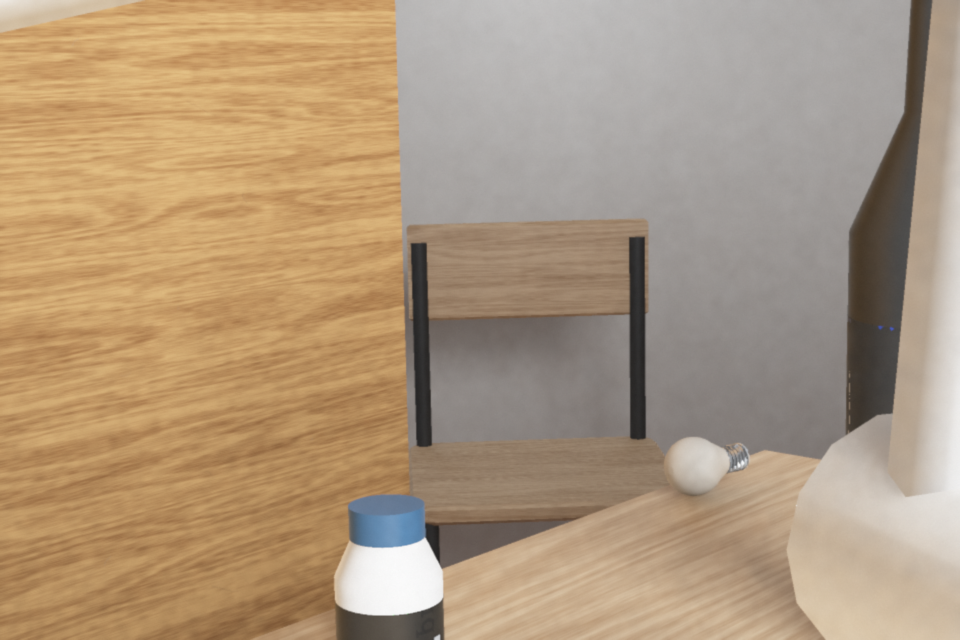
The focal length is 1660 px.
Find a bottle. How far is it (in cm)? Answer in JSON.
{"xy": [388, 574], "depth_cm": 63.7}
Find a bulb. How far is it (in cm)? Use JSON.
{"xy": [702, 464], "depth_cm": 97.4}
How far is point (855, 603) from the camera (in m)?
0.47
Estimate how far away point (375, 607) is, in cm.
63.7
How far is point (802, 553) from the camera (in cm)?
49.8
